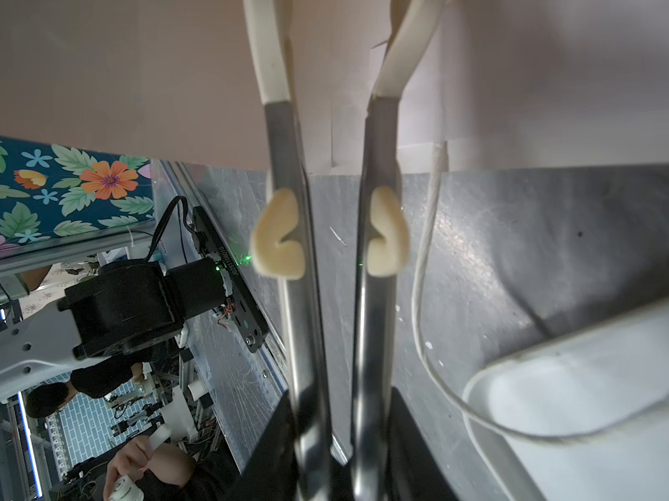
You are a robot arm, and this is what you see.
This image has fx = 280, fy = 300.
Compute the depth of the spot at (157, 320) in camera coordinates. Answer in centimeters. 29.8 centimetres
Which is further off, the spot at (58, 303) or the spot at (497, 289)? The spot at (58, 303)
What's the depth to the spot at (538, 112) (centimeters)? 10.0 centimetres
Which one is less deep in the scene, the spot at (604, 464) or the spot at (189, 434)? The spot at (604, 464)
At what distance from the camera does the spot at (28, 337) appear (centimeters)? 26.3 centimetres
What is the Euclidean distance between the spot at (538, 112) and the spot at (497, 289) (centimeters)? 7.1 centimetres
